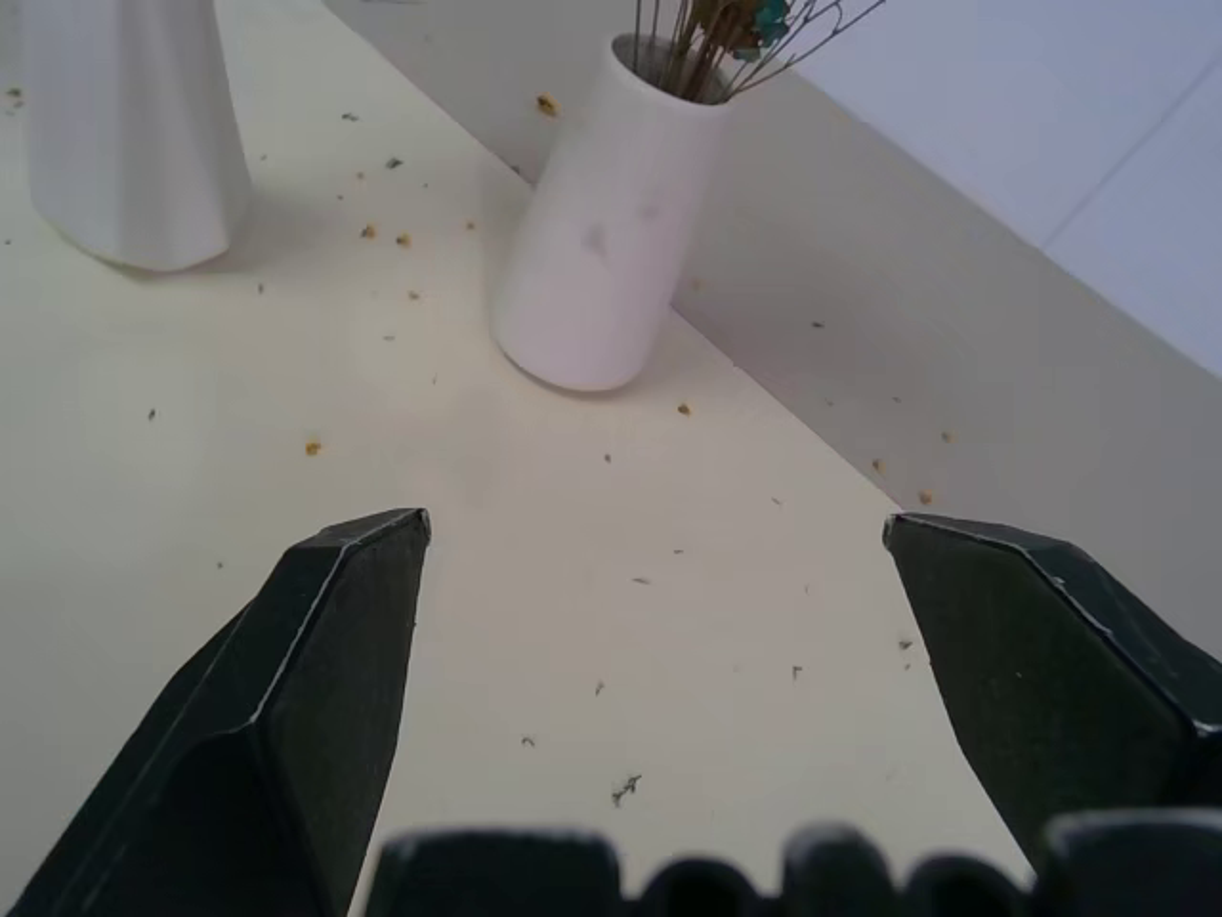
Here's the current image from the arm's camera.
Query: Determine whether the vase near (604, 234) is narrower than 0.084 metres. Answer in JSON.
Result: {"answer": true}
